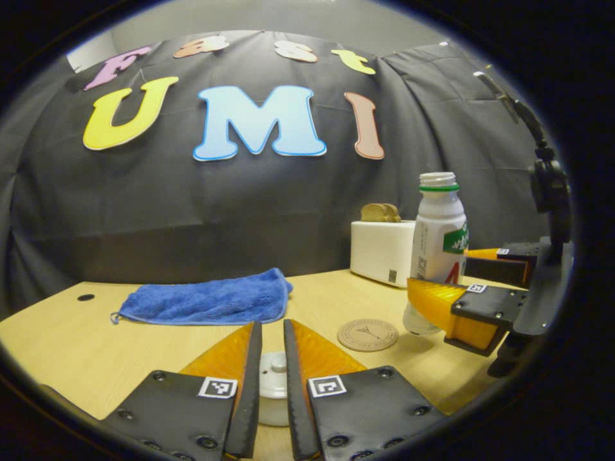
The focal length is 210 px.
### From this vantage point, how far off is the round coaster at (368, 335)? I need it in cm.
27 cm

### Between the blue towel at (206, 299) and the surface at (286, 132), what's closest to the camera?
the blue towel at (206, 299)

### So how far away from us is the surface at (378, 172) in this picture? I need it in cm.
71 cm

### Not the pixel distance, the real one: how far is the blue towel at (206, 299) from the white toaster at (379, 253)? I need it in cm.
43 cm

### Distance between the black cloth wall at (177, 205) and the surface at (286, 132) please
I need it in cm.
41 cm

